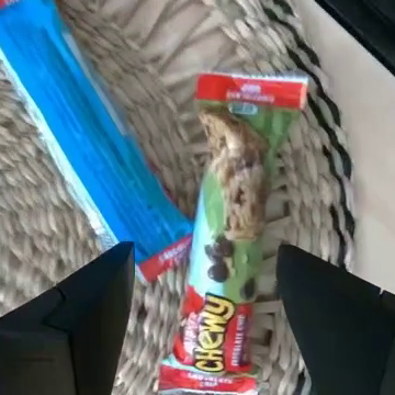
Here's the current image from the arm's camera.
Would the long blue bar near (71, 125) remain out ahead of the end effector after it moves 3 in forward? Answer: No.
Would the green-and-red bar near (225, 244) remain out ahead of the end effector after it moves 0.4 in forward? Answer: Yes.
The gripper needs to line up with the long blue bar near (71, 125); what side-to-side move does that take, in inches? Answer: Left by 2.0 in.
